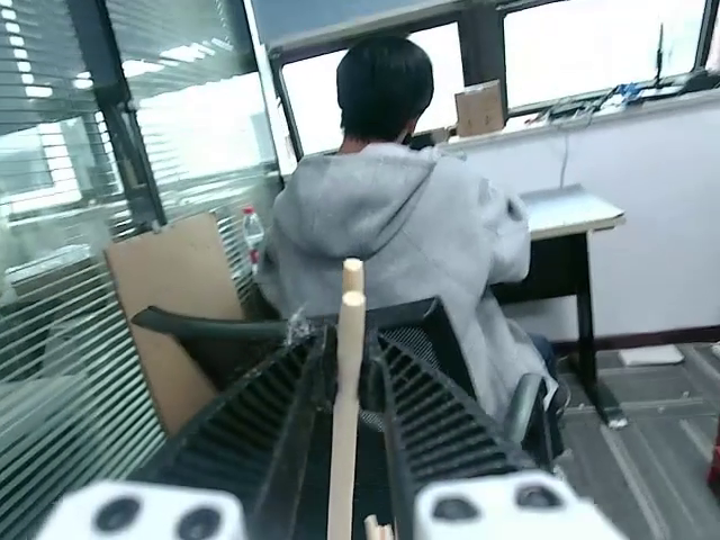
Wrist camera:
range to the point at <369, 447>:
67.1 cm
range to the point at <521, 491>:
7.8 cm
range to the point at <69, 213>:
102.6 cm
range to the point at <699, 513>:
131.9 cm
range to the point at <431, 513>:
7.3 cm
